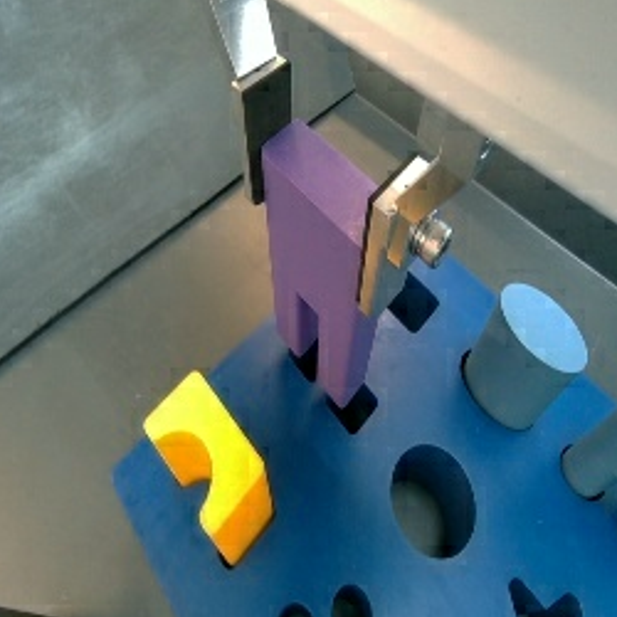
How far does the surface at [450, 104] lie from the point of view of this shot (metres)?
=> 0.074 metres
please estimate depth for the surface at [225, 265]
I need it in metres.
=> 0.324 metres
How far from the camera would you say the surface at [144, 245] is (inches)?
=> 12.8 inches
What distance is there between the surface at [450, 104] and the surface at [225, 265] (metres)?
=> 0.269 metres
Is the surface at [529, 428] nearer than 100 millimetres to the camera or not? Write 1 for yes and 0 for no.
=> 0
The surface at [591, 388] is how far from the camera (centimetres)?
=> 22.6 centimetres
